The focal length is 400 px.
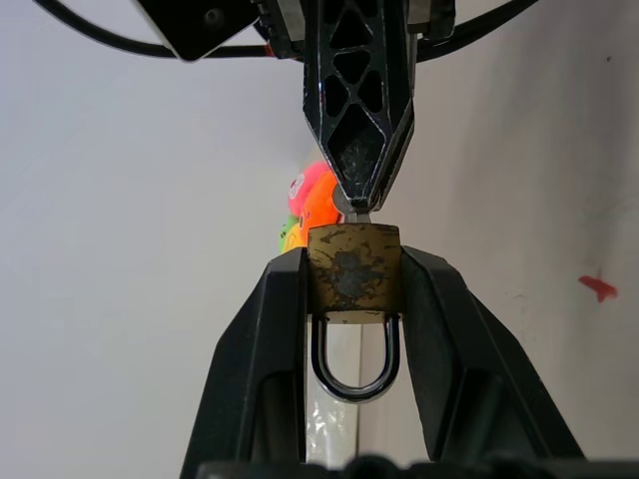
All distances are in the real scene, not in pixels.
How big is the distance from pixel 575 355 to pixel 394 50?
0.405 ft

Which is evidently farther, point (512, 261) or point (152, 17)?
point (512, 261)

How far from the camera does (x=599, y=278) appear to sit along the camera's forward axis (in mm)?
137

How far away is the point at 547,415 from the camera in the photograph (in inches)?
2.22

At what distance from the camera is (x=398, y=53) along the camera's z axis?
9.3cm

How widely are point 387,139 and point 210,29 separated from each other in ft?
0.30

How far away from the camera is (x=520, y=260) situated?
178mm

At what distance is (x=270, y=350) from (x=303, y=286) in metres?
0.02

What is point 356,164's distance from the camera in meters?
0.10

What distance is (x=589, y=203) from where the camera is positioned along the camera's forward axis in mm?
149

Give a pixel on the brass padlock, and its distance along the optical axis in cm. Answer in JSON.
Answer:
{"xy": [354, 278], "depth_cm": 9.0}

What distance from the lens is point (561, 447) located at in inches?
2.04

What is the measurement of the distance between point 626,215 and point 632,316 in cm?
3.5

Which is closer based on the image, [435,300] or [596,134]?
[435,300]

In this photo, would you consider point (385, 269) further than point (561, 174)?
No

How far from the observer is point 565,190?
162 mm

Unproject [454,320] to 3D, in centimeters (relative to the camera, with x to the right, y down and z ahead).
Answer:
(2.3, 1.4, 6.7)

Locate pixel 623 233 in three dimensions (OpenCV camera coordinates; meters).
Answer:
(0.104, -0.003, 0.133)
